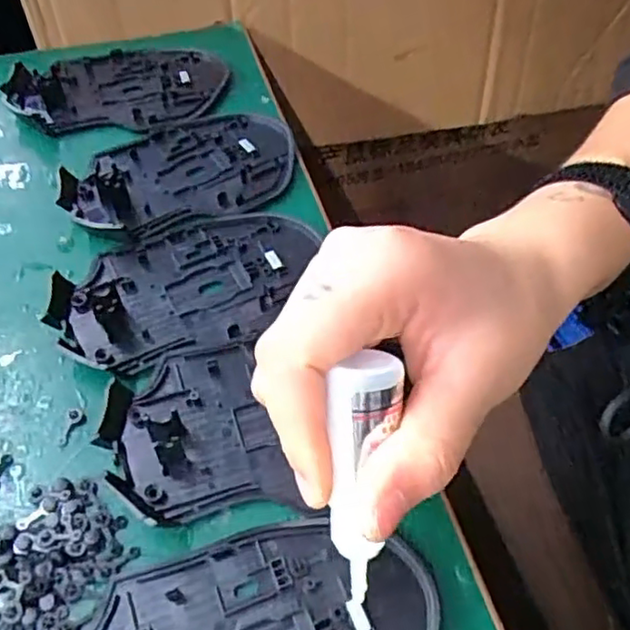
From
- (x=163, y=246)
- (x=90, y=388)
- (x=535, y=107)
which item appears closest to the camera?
(x=90, y=388)

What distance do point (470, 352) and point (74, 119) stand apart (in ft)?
0.861

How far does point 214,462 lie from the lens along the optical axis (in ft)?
0.757

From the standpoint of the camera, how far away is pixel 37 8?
0.393 m

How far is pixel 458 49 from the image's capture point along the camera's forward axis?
466 mm

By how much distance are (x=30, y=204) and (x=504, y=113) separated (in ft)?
1.188

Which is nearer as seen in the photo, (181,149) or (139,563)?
(139,563)

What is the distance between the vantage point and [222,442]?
23.4 centimetres

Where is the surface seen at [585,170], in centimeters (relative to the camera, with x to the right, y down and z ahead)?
(12.0, -6.4, 28.9)

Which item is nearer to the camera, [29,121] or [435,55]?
[29,121]

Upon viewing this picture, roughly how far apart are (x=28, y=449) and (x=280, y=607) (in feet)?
0.349

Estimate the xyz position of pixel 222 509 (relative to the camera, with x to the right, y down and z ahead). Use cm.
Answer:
(-3.1, 6.6, 22.2)

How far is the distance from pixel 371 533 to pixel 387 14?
14.94 inches

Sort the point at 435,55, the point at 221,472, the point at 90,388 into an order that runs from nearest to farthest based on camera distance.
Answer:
the point at 221,472 → the point at 90,388 → the point at 435,55

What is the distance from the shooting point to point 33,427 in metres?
0.240

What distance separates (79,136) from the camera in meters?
0.341

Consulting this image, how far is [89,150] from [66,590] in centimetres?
21.6

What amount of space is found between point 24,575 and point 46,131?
23.3cm

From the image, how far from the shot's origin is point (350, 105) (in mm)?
471

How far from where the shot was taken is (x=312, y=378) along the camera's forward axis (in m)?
0.169

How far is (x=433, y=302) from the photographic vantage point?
18.4cm

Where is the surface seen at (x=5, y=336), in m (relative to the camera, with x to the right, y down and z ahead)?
(-0.125, 0.009, 0.265)

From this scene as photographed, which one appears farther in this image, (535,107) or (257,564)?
(535,107)
